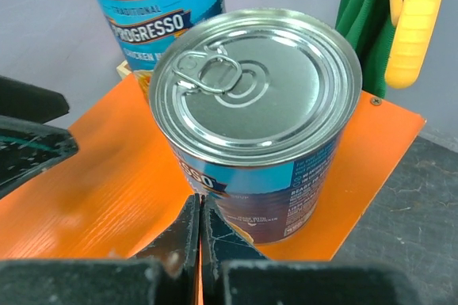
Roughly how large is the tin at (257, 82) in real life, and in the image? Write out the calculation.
Physical span ≈ 8.8 cm
Edges: (212, 195), (286, 11)
Apparent span = sqrt((286 - 212)^2 + (195 - 11)^2) = 198 px
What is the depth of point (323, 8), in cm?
53.4
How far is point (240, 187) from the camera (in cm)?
12.5
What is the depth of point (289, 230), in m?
0.185
